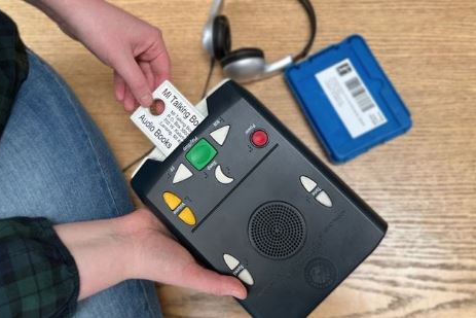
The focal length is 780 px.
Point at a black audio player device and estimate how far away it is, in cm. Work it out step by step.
Pixel: (259, 207)
Opposite edges: (183, 141), (343, 277)
Apparent size = √((343 - 183)² + (277 - 141)²) = 210 px
True size ≈ 21.7 cm
Distance from the camera = focal length · true size / apparent size = 780 · 21.7 / 210 = 80.6 cm
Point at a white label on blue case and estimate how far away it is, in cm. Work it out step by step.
Pixel: (351, 98)
Opposite edges: (330, 66), (371, 130)
Apparent size = √((371 - 330)² + (130 - 66)²) = 76 px
True size ≈ 9.7 cm
Distance from the camera = focal length · true size / apparent size = 780 · 9.7 / 76 = 99.6 cm
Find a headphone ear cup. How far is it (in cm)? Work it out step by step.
Pixel: (221, 37)
Opposite edges: (221, 15), (221, 59)
Apparent size = 59 - 15 = 44 px
True size ≈ 5.5 cm
Distance from the camera = focal length · true size / apparent size = 780 · 5.5 / 44 = 97.5 cm
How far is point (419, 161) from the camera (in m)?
0.980
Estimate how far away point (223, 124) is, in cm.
81.0
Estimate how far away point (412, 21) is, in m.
1.024
